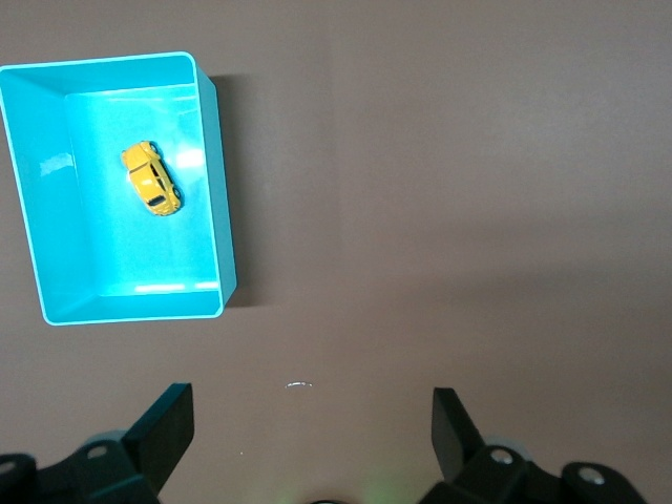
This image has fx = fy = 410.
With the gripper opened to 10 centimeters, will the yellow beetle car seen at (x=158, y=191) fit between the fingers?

Yes.

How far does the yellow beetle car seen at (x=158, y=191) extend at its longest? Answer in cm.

10.6 centimeters.

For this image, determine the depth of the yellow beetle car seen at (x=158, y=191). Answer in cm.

56.3 centimeters.

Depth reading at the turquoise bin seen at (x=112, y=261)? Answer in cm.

61.8 centimeters.

